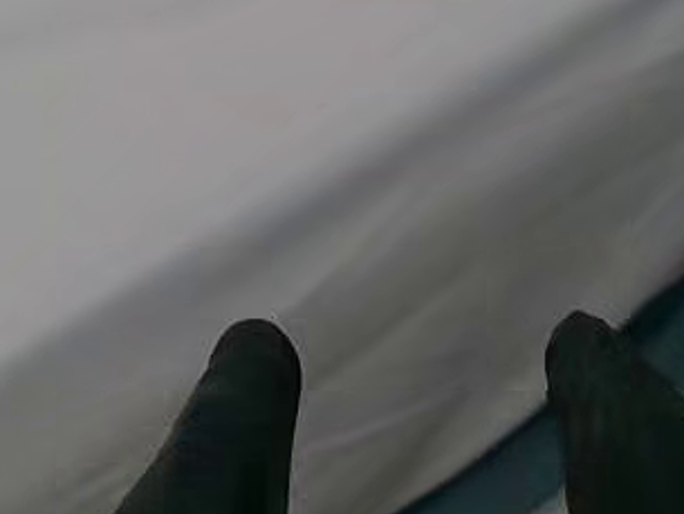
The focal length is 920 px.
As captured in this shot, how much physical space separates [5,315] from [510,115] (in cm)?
16.2

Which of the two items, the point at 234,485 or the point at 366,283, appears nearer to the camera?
the point at 234,485

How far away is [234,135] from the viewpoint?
0.279 meters

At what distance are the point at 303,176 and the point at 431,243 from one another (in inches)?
1.96

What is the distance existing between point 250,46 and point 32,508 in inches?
6.33

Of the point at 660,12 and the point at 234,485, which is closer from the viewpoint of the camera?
the point at 234,485

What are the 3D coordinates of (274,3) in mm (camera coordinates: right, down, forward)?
(-23, -86, 306)

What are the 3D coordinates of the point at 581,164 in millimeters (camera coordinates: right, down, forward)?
(82, -31, 307)

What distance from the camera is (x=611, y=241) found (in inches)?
13.54

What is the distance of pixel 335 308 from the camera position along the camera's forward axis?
287 millimetres

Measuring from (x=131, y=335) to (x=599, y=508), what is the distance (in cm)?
20.2

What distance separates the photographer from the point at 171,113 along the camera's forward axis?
288mm

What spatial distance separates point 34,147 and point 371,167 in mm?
110

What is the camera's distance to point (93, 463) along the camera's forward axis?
11.18 inches

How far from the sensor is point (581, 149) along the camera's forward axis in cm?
30.2

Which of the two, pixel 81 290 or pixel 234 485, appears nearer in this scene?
pixel 234 485

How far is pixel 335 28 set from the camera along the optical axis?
0.968 feet

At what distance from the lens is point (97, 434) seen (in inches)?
10.97

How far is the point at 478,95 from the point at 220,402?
0.209 meters

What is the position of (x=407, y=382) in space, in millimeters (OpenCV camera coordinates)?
(23, 45, 330)

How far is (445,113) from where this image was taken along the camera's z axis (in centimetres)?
27.6
